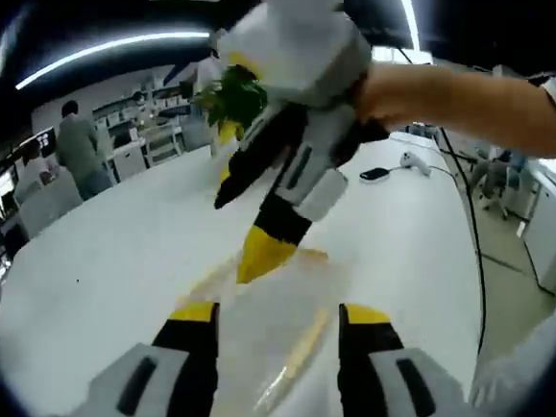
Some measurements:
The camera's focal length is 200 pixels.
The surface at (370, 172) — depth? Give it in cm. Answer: 53.1
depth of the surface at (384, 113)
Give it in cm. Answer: 11.4
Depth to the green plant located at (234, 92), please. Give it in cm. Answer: 41.2
